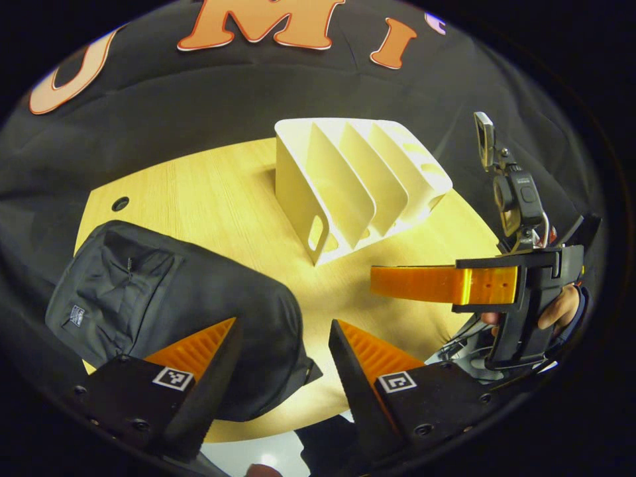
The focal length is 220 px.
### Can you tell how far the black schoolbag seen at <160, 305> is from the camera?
23.5 cm.

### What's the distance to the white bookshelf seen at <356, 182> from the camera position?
33.3 cm.

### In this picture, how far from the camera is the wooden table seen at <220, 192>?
44.6 cm.

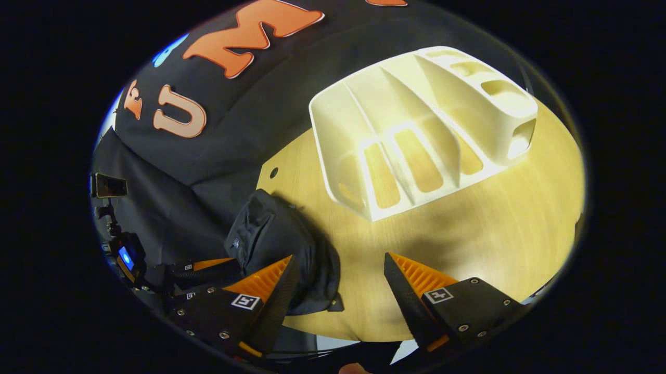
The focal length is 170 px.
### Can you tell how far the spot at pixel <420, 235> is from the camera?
22.2 cm.

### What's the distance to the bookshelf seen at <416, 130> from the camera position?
31.3 cm.

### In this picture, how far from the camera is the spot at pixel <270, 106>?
48.5 cm.

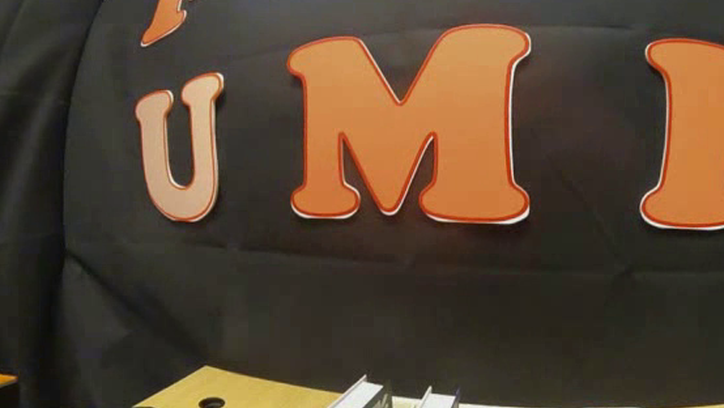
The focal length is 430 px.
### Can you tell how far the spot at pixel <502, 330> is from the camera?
57.5 cm.

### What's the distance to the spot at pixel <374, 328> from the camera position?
67.0 cm.

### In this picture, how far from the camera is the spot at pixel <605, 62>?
44.8 cm.

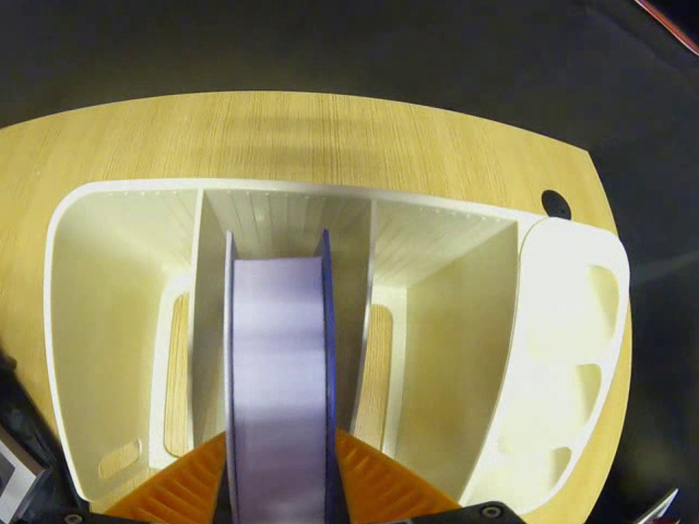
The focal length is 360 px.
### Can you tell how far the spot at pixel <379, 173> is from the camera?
37.1 cm.

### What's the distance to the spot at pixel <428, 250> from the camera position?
23.2 cm.

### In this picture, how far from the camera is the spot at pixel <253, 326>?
11.7 cm.

